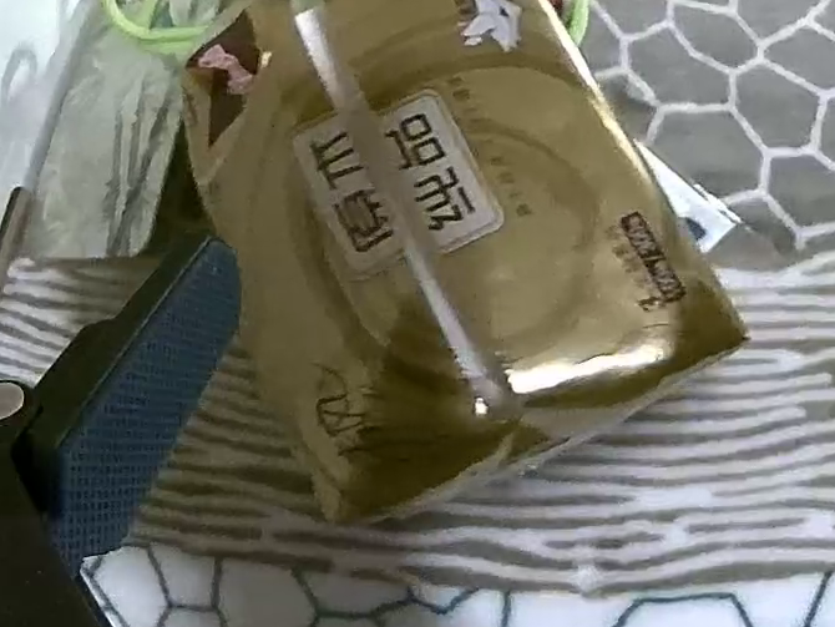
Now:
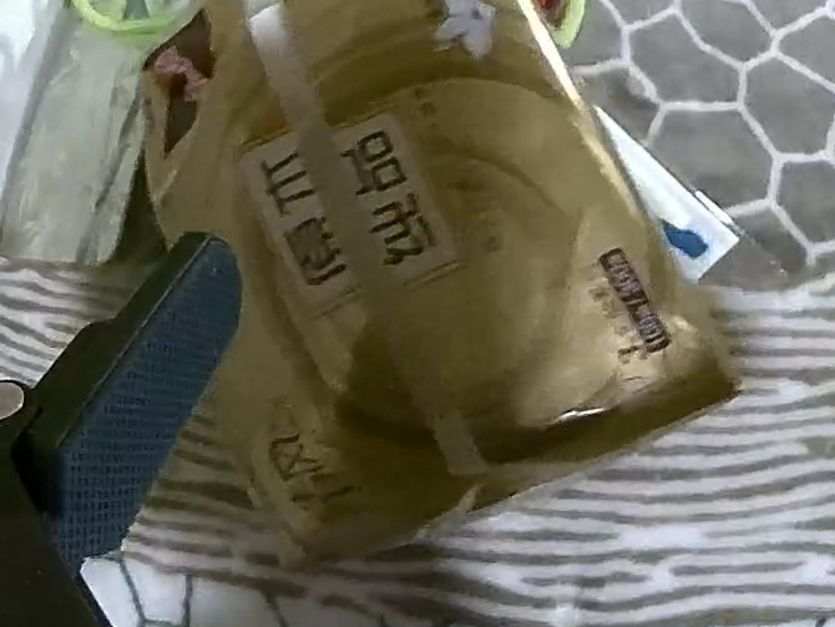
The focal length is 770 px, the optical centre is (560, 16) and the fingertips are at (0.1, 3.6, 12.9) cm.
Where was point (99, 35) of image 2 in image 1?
[125, 44]
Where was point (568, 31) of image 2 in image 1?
[576, 37]
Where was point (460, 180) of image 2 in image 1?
[494, 155]
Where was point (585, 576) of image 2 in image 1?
[604, 538]
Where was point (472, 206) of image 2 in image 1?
[505, 178]
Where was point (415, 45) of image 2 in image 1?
[447, 40]
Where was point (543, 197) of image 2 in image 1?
[569, 169]
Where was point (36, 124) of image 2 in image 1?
[58, 131]
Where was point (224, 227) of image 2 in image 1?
[272, 205]
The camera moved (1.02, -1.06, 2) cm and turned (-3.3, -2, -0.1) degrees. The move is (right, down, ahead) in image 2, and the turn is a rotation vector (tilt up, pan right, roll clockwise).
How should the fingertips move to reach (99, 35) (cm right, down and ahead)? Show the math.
Same point in image 1: (125, 44)
Lens distortion: too large to triangulate
Depth by eye ≈ 23.4 cm
Right of the camera ≈ -16.1 cm
Down from the camera ≈ 0.7 cm
From the fingertips = (right, down, depth) − fingertips = (-16.1, 0.7, 23.4) − (0.1, 3.6, 12.9) = (-16.2, -2.9, 10.5) cm
Would closing now pinch that exact spot? no
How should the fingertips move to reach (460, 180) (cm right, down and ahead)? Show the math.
Same point in image 1: (494, 155)
Lens distortion: small
With the camera's turn undone = (494, 155) rotated by (3.3, 2, 0.1) degrees = (521, 109)
Parallax in y = 109 − 180 = -71 px
Pixels from centre = 109 − 16 = 93 px
Depth = (focal length × move down − pixels from centre × move ahead) ÷ parallax = (770 × (-1.06) − 93 × 2) ÷ (-71) = (-816.2 − 186) ÷ (-71) = -1002.2 ÷ (-71) = 14.1 cm
Right of the camera = (x − centre x) × depth ÷ focal length = (460 − 560) × 14.1 ÷ 770 = -1.8 cm
Down from the camera = (y − centre y) × depth ÷ focal length = (180 − 16) × 14.1 ÷ 770 = 3.0 cm
From the fingertips = (right, down, depth) − fingertips = (-1.8, 3.0, 14.1) − (0.1, 3.6, 12.9) = (-1.9, -0.6, 1.2) cm
Would closing now pinch that exact spot? maybe
